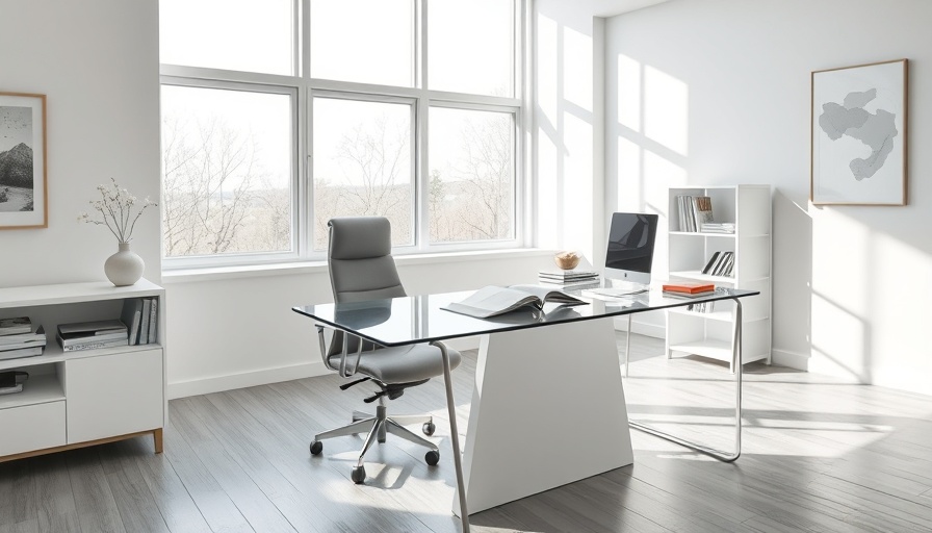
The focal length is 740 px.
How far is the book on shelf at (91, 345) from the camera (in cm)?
346.5
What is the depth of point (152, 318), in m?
3.605
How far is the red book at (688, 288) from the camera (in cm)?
336.8
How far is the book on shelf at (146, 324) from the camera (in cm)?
358.0
